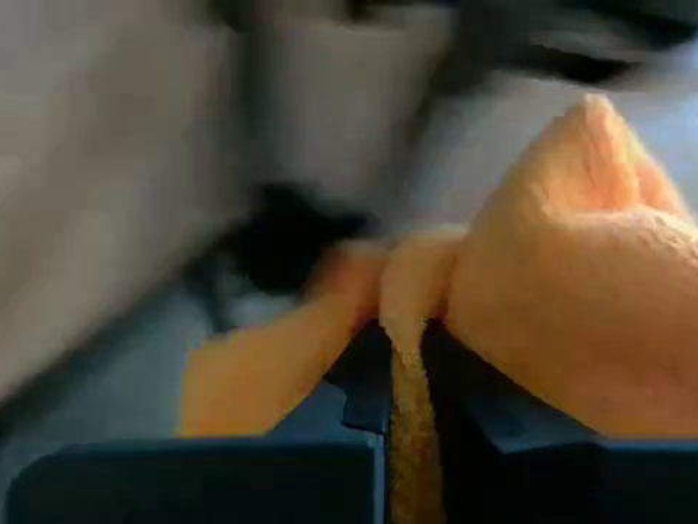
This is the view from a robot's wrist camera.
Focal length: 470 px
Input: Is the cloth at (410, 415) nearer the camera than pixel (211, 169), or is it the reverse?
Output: The cloth at (410, 415)
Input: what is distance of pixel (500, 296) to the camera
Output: 99 mm
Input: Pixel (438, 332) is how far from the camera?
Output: 97 mm
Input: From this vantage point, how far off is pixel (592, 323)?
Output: 92 mm
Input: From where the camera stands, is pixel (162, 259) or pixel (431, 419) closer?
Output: Pixel (431, 419)
